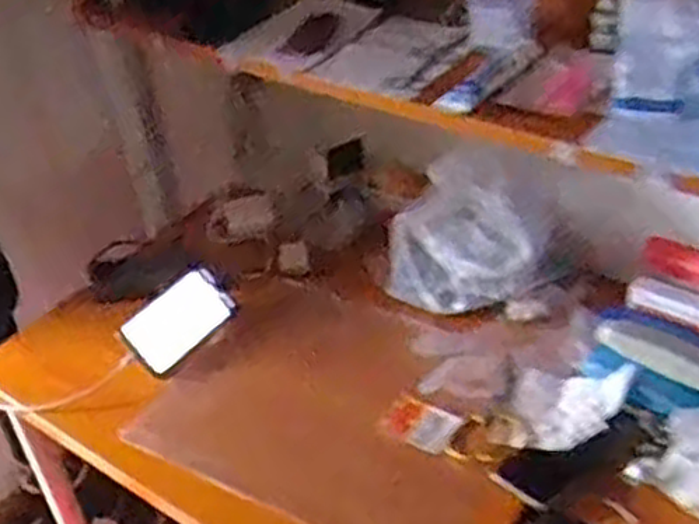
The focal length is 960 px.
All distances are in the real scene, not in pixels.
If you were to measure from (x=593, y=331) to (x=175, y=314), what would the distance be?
0.52 meters

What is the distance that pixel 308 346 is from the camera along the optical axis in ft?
4.01

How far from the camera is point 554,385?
3.576 ft

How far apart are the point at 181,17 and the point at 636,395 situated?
0.72 meters

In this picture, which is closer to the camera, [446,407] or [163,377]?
[446,407]

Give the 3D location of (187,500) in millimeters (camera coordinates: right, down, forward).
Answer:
(-176, 259, 1039)

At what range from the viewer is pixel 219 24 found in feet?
4.06

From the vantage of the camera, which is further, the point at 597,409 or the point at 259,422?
the point at 259,422

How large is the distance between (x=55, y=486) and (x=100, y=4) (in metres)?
0.69

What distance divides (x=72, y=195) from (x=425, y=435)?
2.765 ft

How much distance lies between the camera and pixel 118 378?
117.0 cm

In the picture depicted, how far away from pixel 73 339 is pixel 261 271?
267mm

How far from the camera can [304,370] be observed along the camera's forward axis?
120.3cm

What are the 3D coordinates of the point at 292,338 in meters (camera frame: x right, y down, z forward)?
(-0.074, 0.098, 1.233)

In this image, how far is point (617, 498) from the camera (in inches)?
38.52

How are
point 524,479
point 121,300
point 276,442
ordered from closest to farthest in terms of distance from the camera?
1. point 524,479
2. point 276,442
3. point 121,300

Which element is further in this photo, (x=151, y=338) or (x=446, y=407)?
(x=151, y=338)

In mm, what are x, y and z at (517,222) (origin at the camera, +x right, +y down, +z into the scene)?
(195, -46, 1121)

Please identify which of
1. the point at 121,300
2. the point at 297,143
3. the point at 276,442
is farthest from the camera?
the point at 297,143

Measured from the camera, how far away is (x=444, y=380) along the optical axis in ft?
3.78

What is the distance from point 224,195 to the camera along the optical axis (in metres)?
1.36

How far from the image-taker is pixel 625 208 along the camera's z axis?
116.9cm

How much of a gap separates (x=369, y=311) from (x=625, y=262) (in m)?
0.33
